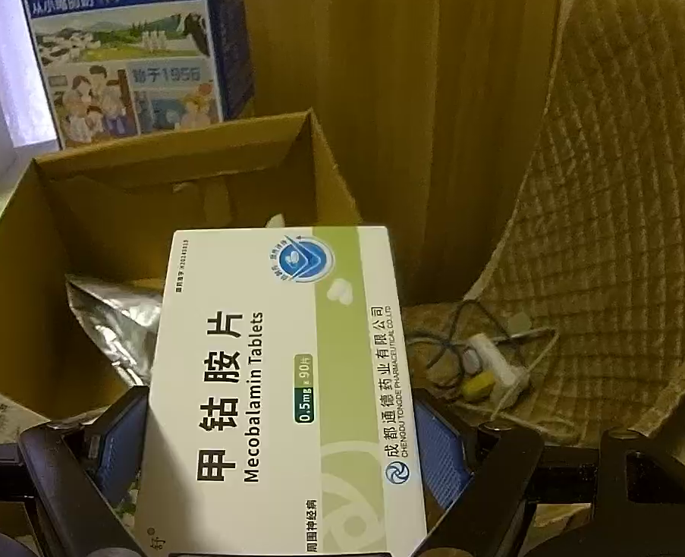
- distance camera to the spot at (186, 272) (millimetres): 151
- real distance the spot at (513, 226) to the spot at (186, 272) (millimetres): 757
- depth at the spot at (568, 321) (millimetres): 730
- straight-line distance the spot at (504, 366) to the spot at (223, 357) (millimetres): 665
- the spot at (605, 392)-to-spot at (513, 226) depth gap (millimetres): 189
